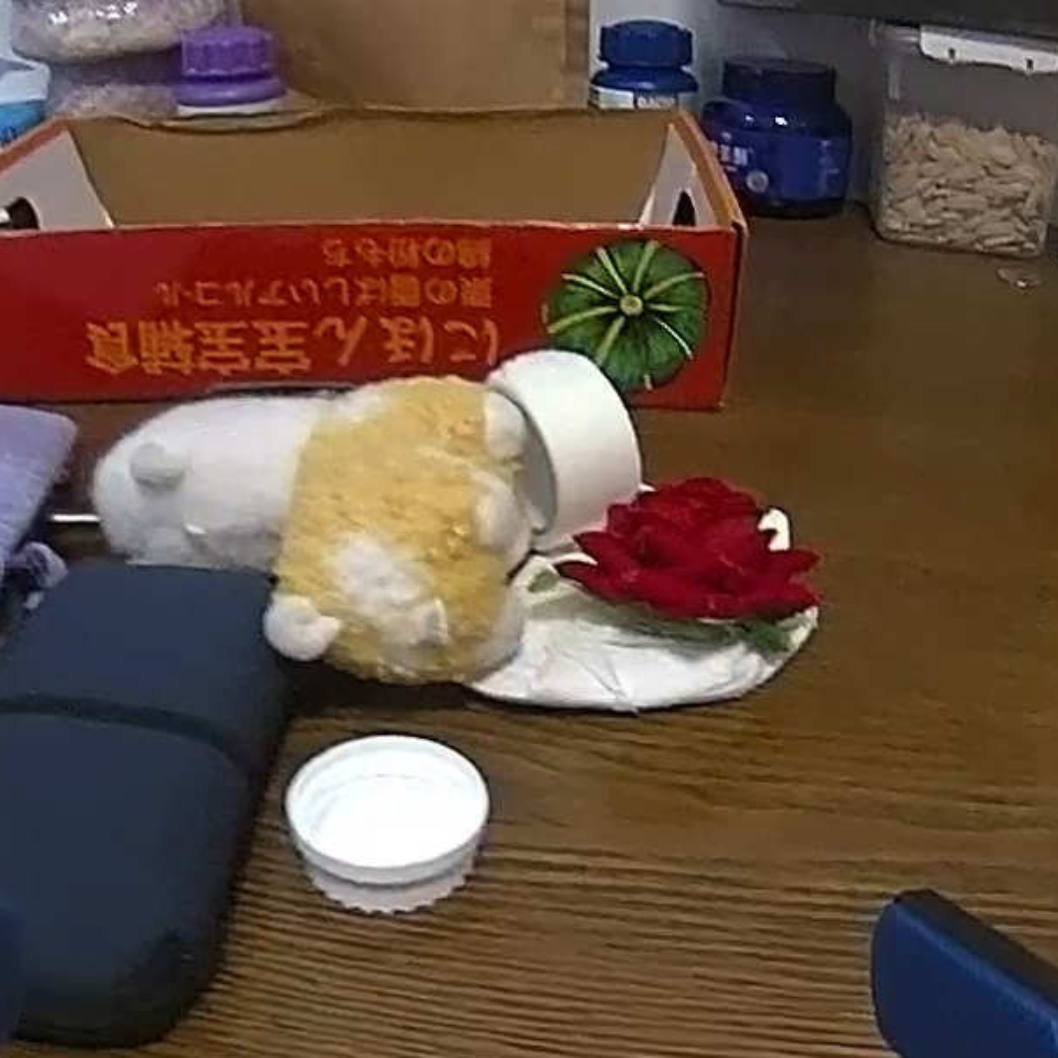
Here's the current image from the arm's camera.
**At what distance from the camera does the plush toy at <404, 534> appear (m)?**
0.285

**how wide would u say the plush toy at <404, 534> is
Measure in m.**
0.056

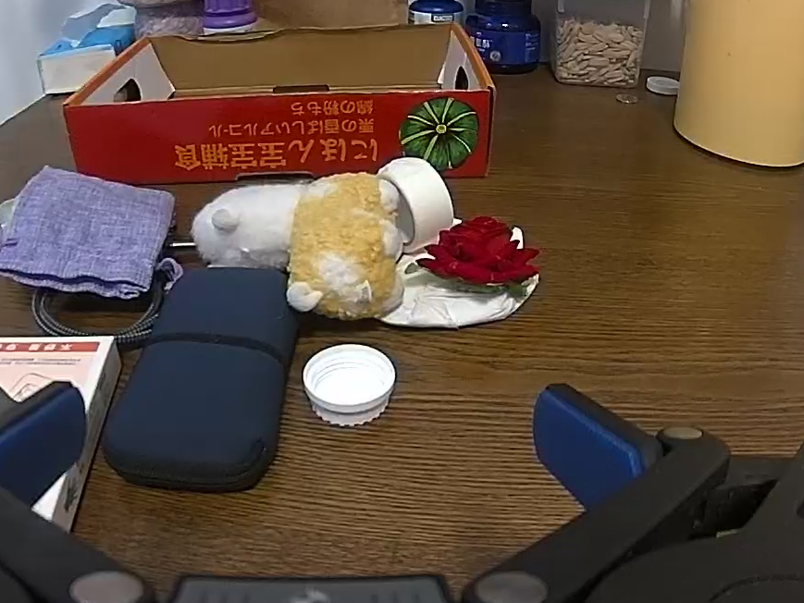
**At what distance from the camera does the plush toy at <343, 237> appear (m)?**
0.330

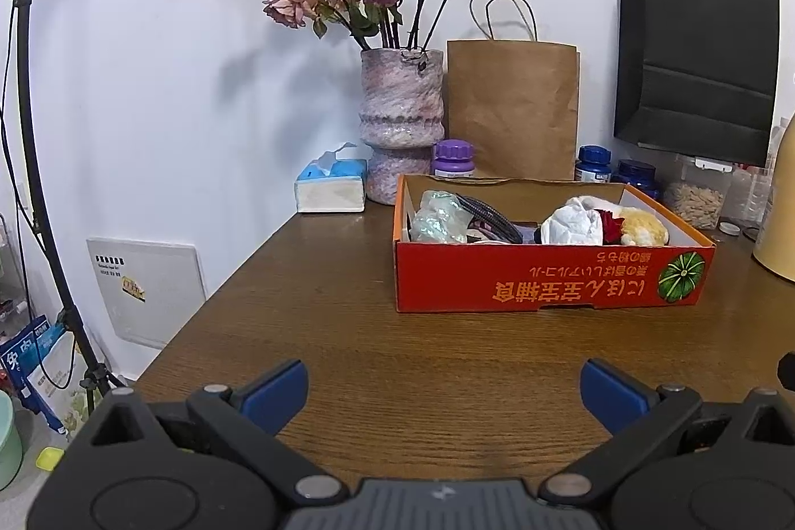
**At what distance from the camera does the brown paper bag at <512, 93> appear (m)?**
0.602

